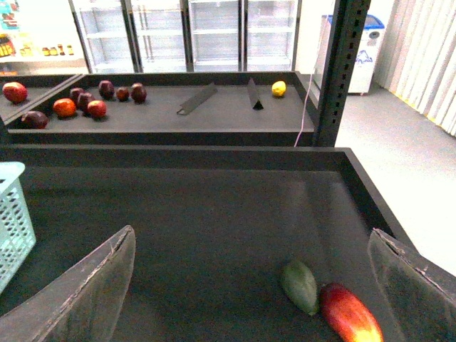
How should the TCP move vertically in its camera image, up or down, to point straight at the green oval fruit near (x=301, y=286)? Format: JSON
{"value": "down"}
How should the TCP move vertically in its camera image, up or down, to point straight at the red-and-yellow fruit near (x=349, y=313)? Format: JSON
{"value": "down"}
In the left-right direction, how far is the red-and-yellow fruit near (x=349, y=313) from the fingers? In cm, please. Format: JSON Positive means right.
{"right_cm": 17.8}
Can you confirm the green oval fruit near (x=301, y=286) lies to the right of the end effector? Format: JSON
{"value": true}
how far away is the red-and-yellow fruit near (x=349, y=313) from the camera in this shot
In cm, please. Format: JSON
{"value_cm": 43.3}
